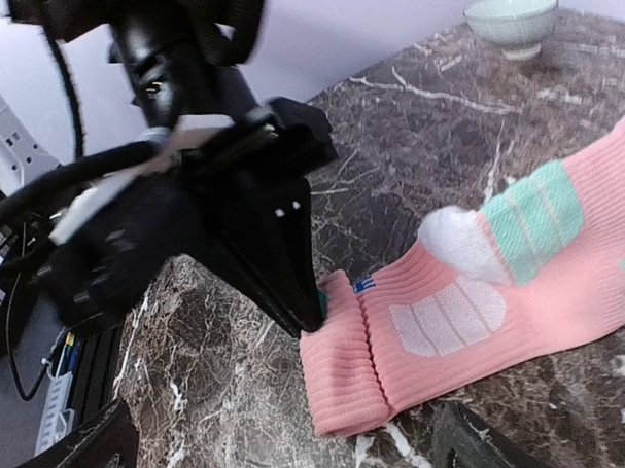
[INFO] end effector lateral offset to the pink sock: Right by 103 millimetres.
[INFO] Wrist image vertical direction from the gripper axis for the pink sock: Up.
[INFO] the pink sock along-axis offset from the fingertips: 59 millimetres.
